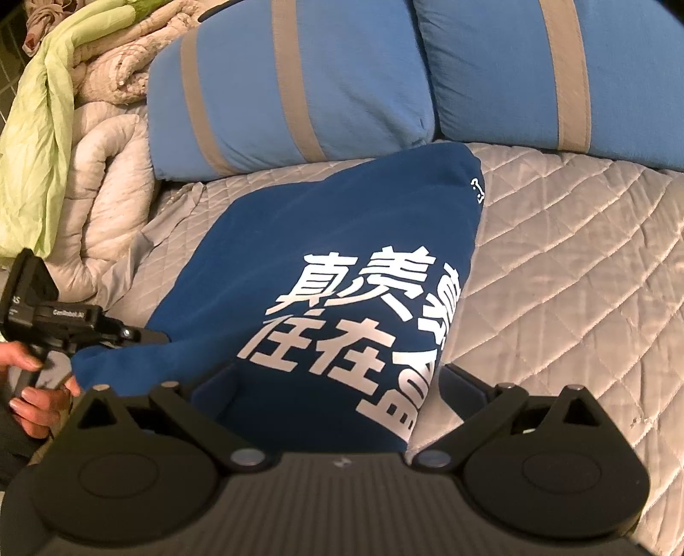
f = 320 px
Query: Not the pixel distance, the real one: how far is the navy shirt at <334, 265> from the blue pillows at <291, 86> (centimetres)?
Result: 34.5 centimetres.
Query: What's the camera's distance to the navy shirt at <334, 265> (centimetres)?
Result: 18.8 centimetres.
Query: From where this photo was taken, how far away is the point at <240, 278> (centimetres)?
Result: 21.7 centimetres.
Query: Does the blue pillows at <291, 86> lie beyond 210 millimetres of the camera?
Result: Yes.
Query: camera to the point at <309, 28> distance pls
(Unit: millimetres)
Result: 327 millimetres.
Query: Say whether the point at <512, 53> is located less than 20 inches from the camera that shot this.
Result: Yes.
